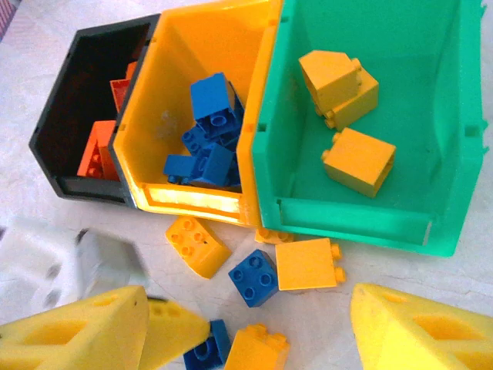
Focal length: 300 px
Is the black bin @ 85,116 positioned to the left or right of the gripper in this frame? left
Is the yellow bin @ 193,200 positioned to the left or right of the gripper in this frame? left
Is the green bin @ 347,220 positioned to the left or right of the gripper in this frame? right
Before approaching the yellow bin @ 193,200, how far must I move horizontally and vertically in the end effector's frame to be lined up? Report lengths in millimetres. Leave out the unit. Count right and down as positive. -42, 45
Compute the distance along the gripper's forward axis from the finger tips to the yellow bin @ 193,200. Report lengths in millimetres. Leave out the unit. 144
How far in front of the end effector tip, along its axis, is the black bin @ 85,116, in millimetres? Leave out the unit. 268
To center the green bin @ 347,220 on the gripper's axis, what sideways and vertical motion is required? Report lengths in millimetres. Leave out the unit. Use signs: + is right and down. 65, 34
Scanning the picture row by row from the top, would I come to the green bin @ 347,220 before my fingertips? yes
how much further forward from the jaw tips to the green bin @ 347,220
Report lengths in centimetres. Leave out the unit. 9.8
